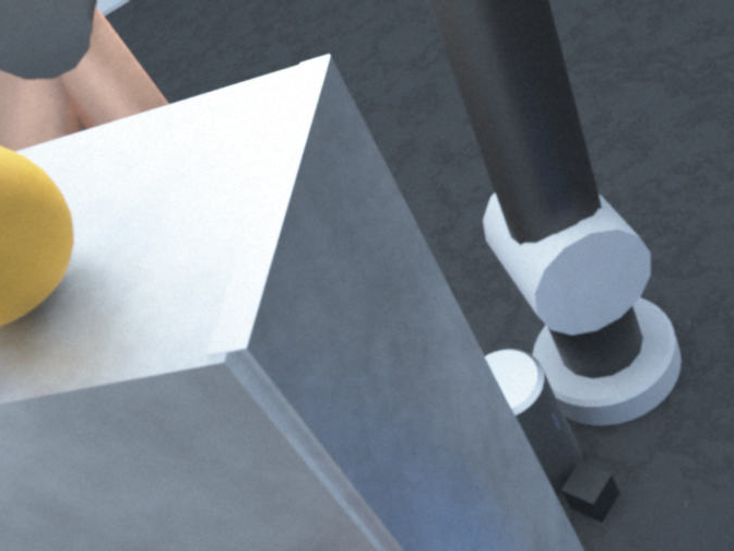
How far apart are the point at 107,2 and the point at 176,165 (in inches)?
71.22

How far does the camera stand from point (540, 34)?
559 millimetres

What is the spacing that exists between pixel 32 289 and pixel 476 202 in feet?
2.55

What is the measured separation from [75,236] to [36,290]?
0.05 metres

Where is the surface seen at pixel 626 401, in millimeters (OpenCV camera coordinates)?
(212, 103, 741)

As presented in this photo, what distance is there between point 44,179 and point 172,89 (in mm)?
1327

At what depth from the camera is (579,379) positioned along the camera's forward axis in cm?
76.8

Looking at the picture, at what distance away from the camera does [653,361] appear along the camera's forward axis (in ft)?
2.46

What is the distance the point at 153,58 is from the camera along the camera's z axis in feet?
5.64

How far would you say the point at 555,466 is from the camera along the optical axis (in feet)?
2.35

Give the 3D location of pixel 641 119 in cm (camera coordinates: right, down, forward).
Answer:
(31.1, -17.6, 102.5)

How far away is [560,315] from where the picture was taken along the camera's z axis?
0.68m

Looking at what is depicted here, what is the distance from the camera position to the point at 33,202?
304 mm

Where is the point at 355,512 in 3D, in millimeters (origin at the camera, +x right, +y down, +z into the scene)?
(-4, 85, 328)

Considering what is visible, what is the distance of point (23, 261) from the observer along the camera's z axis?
11.85 inches

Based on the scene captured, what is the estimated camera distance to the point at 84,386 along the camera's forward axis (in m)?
0.29

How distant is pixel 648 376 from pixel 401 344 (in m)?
0.42
